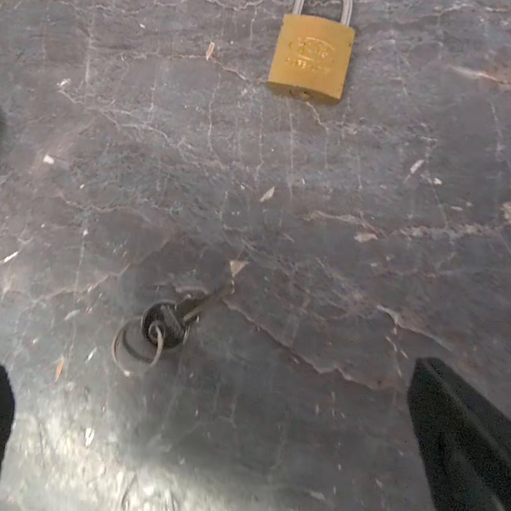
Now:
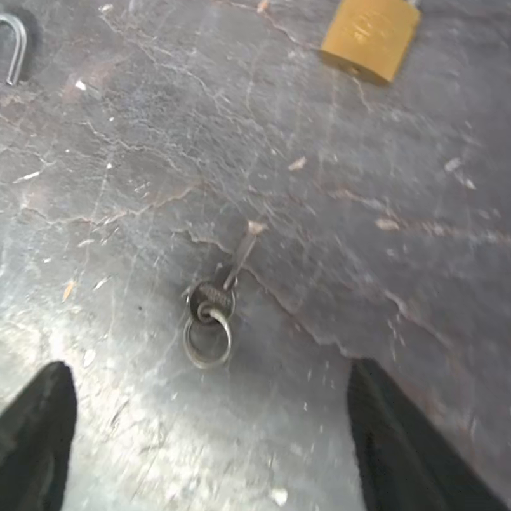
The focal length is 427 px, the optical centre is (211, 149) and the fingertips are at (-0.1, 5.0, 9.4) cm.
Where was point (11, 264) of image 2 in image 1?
[0, 351]
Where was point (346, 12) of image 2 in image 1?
[285, 43]
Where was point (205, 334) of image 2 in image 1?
[203, 386]
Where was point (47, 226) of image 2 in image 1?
[31, 305]
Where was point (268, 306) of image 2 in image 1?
[263, 344]
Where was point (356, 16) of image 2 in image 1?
[295, 45]
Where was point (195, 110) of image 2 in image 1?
[161, 161]
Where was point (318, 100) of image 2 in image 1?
[276, 130]
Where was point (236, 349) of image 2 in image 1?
[238, 396]
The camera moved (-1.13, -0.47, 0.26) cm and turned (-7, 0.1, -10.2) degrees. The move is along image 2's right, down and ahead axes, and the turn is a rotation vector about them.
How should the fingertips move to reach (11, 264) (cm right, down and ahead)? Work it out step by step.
Match in image 1: (0, 351)
Lens distortion: small
Without the rotation = (0, 351) rotated by (7, -0.1, 10.2) degrees = (-18, 253)
Shift in x = -18 - 11 = -29 px
Pixels from centre = -18 - 211 = -229 px
Depth = (focal length * move right - pixels from centre * move ahead) / shift = (427 * (-1.13) - (-229) * 0.26) / (-29) = (-482.51 - (-59.54)) / (-29) = -422.97 / (-29) = 14.6 cm
Right of the camera ≈ -6.8 cm
Down from the camera ≈ 3.7 cm
Offset = (right, down, depth) - fingertips = (-6.8, 3.7, 14.6) - (-0.1, 5.0, 9.4) = (-6.7, -1.3, 5.2) cm
Would the fingertips close on that exact spot? no
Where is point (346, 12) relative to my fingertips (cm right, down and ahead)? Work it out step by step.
Match in image 1: (285, 43)
Lens distortion: small
Without the rotation = (285, 43) rotated by (7, -0.1, 10.2) degrees = (310, 1)
Shift in x = 310 - 346 = -36 px
Pixels from centre = 310 - 211 = 99 px
Depth = (focal length * move right - pixels from centre * move ahead) / shift = (427 * (-1.13) - 99 * 0.26) / (-36) = (-482.51 - 25.74) / (-36) = -508.25 / (-36) = 14.1 cm
Right of the camera ≈ 4.5 cm
Down from the camera ≈ -4.2 cm
Offset = (right, down, depth) - fingertips = (4.5, -4.2, 14.1) - (-0.1, 5.0, 9.4) = (4.6, -9.2, 4.7) cm
Would the fingertips close on that exact spot? no
